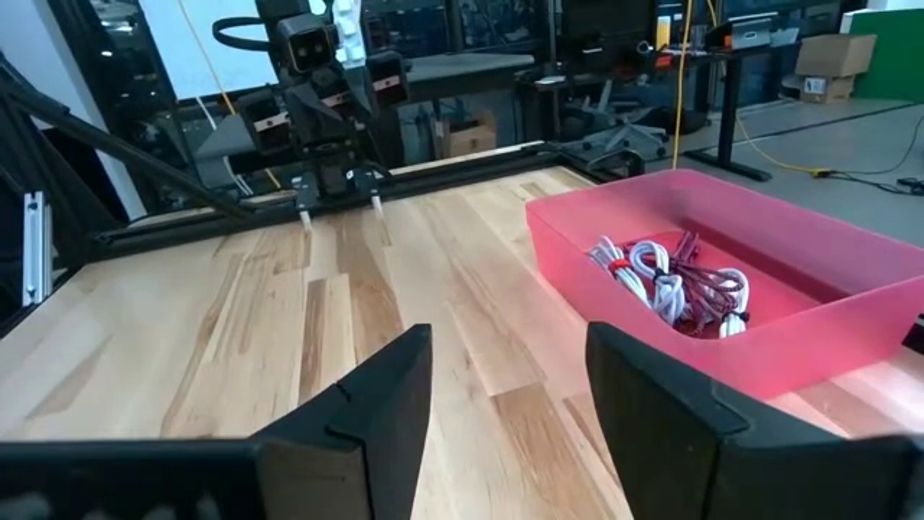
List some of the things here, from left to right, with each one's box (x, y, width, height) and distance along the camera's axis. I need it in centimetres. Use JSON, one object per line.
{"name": "black standing desk", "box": [196, 53, 338, 132], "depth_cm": 108.2}
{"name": "cardboard box", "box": [433, 111, 64, 48], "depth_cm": 331.0}
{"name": "pink plastic bin", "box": [527, 170, 397, 229], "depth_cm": 36.1}
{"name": "black computer monitor", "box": [560, 0, 97, 71], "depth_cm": 227.3}
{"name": "office chair", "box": [583, 79, 85, 78], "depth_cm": 370.7}
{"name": "white cable bundle", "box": [589, 235, 62, 73], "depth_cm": 42.8}
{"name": "white cable bundle", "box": [629, 240, 57, 85], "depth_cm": 35.7}
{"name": "maroon cable bundle", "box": [670, 231, 72, 104], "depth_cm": 35.4}
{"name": "white cable bundle", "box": [719, 269, 30, 69], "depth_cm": 32.6}
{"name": "cardboard box", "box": [796, 35, 80, 43], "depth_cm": 410.1}
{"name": "cardboard box", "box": [800, 77, 55, 27], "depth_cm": 419.6}

